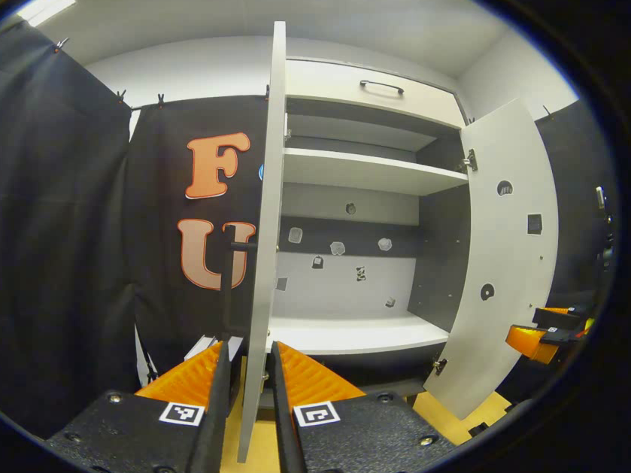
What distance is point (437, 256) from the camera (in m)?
0.534

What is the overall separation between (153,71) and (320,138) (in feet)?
3.545

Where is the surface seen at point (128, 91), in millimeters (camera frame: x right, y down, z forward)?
(-911, -887, 747)

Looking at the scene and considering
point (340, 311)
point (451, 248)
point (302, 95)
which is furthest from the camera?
point (340, 311)

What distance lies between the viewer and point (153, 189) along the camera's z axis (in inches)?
29.61

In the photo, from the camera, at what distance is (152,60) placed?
0.760 meters

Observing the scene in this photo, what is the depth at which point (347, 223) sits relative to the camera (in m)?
0.666

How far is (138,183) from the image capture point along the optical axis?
741mm

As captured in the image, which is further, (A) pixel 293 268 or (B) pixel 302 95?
(A) pixel 293 268

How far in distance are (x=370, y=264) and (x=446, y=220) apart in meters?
0.262

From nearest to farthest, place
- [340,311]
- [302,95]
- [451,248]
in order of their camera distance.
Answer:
[302,95], [451,248], [340,311]

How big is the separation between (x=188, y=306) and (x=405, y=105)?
3.156ft

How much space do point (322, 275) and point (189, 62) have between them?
1.309m

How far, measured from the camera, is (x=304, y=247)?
0.649 metres

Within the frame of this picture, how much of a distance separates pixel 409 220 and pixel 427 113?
38.6 centimetres

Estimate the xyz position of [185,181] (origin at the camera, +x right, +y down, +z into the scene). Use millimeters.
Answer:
(-460, -227, 751)

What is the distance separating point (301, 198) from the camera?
657mm

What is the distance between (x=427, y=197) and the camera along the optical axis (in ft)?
1.929

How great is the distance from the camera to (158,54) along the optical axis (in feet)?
2.502

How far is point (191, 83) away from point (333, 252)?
106.4 cm

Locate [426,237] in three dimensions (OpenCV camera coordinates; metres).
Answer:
(0.300, 0.005, 0.595)

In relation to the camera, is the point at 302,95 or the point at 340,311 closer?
the point at 302,95
